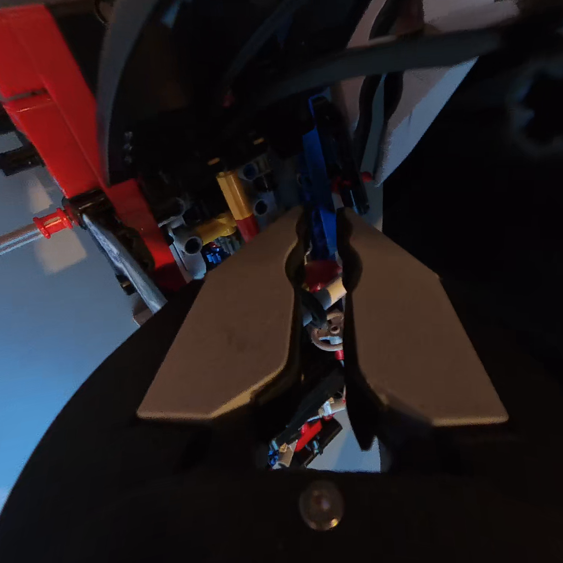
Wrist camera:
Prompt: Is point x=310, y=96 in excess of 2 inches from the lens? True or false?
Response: true

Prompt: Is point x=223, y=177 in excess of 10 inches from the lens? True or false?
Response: false

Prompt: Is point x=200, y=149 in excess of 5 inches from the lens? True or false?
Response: false

